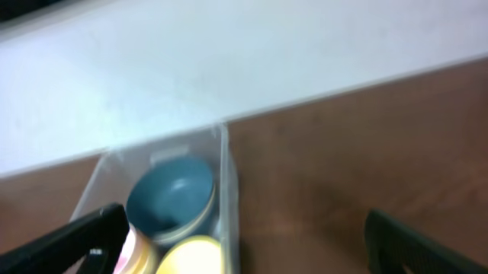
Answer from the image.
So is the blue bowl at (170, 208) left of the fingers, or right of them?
left
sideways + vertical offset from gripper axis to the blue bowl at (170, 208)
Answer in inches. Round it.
left: 5 in, down: 10 in
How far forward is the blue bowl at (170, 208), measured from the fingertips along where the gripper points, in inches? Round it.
12 in
